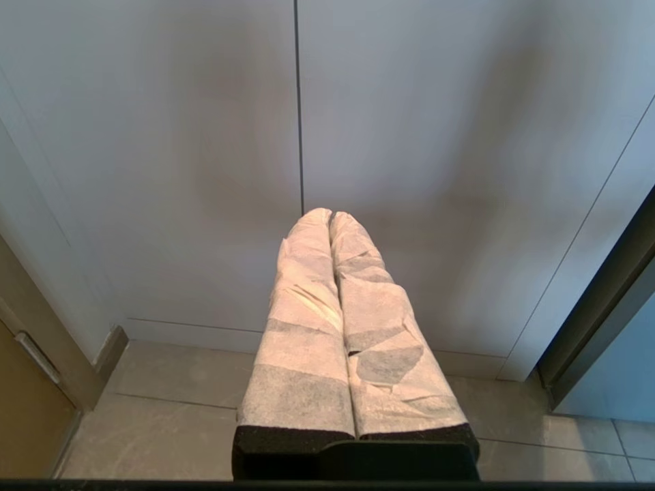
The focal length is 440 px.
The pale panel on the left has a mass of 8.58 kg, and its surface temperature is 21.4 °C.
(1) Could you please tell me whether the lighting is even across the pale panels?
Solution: No, soft shadows darken parts of the panels.
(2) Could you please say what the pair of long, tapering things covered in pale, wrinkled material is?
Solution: The gripper's fingers
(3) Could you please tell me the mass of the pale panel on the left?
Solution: The pale panel on the left has a mass of 8.58 kg.
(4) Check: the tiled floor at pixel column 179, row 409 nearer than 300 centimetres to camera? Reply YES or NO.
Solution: YES.
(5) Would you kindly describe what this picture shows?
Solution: A gripper with two tape-wrapped fingers points toward pale, flat panels standing above a grey tiled floor.
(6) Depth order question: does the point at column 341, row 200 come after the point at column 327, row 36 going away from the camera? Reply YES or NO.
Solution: YES.
